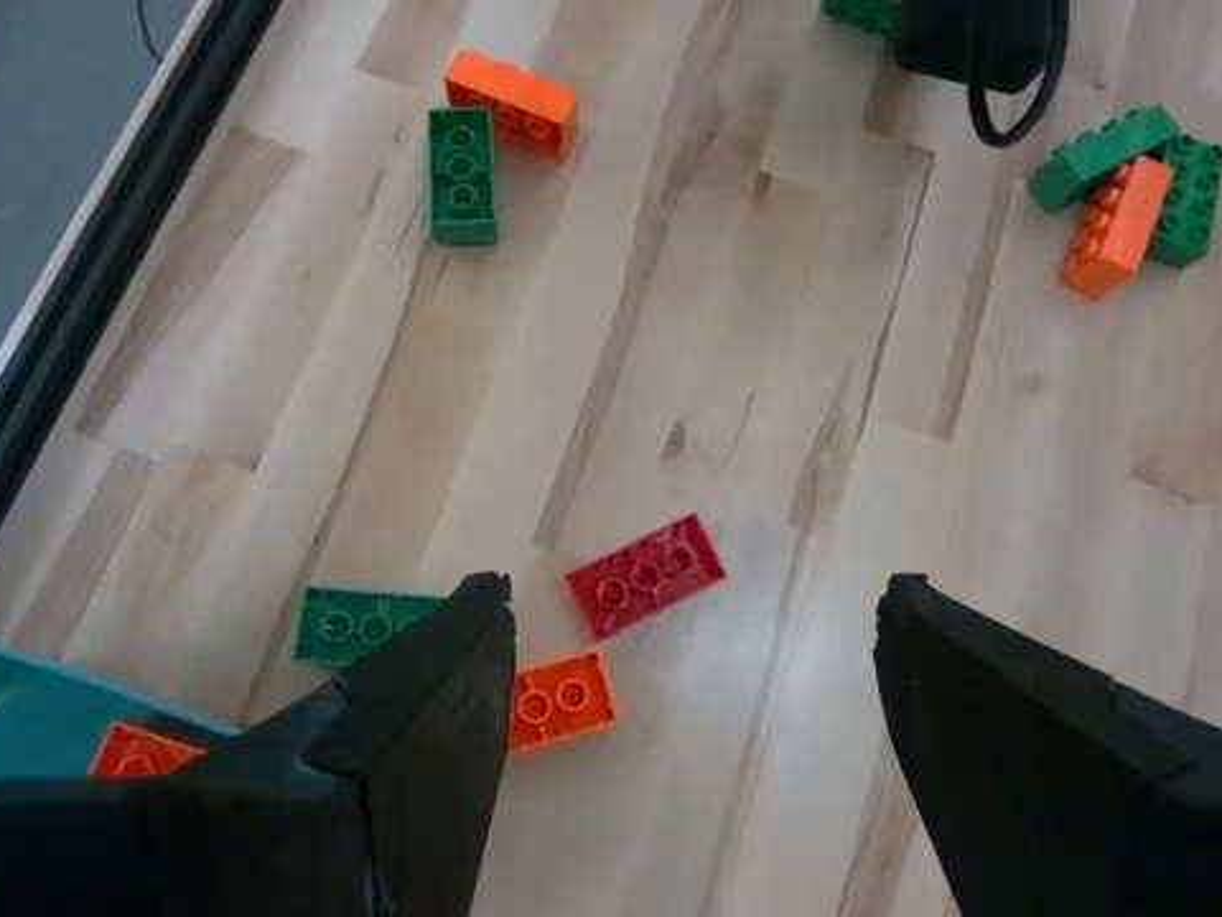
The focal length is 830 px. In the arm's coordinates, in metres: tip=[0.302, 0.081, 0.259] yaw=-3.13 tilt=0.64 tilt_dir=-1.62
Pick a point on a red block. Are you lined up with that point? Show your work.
Red block: at (663, 569)
Going straight down, the gripper lands at: (624, 682)
Gap right in the picture ≈ 0.017 m
Gap up in the picture ≈ 0.047 m
Picture right, in the arm's axes = (cos(yaw), sin(yaw)) = (cos(-3.13), sin(-3.13)) = (-1.000, -0.012)
Picture up, in the arm's axes = (-sin(yaw), cos(yaw)) = (0.012, -1.000)
Move = gap right × picture right + gap up × picture up = 0.017 × (-1.000, -0.012) + 0.047 × (0.012, -1.000) = (-0.016, -0.047) m
New position = tip + move = (0.302, 0.081) + (-0.016, -0.047) = (0.286, 0.034) m
Distance to move = √((-0.016)² + (-0.047)²) = 0.050 m
Lined up (within 0.02 m)? 0.050 ≥ 0.02, so no
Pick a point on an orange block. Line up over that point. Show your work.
Orange block: at (533, 103)
Going straight down, the gripper lands at: (624, 682)
Gap right in the picture ≈ -0.044 m
Gap up in the picture ≈ 0.270 m
Picture right, in the arm's axes = (cos(yaw), sin(yaw)) = (cos(-3.13), sin(-3.13)) = (-1.000, -0.012)
Picture up, in the arm's axes = (-sin(yaw), cos(yaw)) = (0.012, -1.000)
Move = gap right × picture right + gap up × picture up = -0.044 × (-1.000, -0.012) + 0.270 × (0.012, -1.000) = (0.047, -0.269) m
New position = tip + move = (0.302, 0.081) + (0.047, -0.269) = (0.349, -0.188) m
Distance to move = √(0.047² + (-0.269)²) = 0.273 m
Lined up before the move (within 0.02 m)? 0.273 ≥ 0.02, so no
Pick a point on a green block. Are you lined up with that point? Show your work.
Green block: at (1083, 164)
Going straight down, the gripper lands at: (624, 682)
Gap right in the picture ≈ 0.227 m
Gap up in the picture ≈ 0.244 m
Picture right, in the arm's axes = (cos(yaw), sin(yaw)) = (cos(-3.13), sin(-3.13)) = (-1.000, -0.012)
Picture up, in the arm's axes = (-sin(yaw), cos(yaw)) = (0.012, -1.000)
Move = gap right × picture right + gap up × picture up = 0.227 × (-1.000, -0.012) + 0.244 × (0.012, -1.000) = (-0.224, -0.247) m
New position = tip + move = (0.302, 0.081) + (-0.224, -0.247) = (0.078, -0.166) m
Distance to move = √((-0.224)² + (-0.247)²) = 0.333 m
Lined up (within 0.02 m)? 0.333 ≥ 0.02, so no
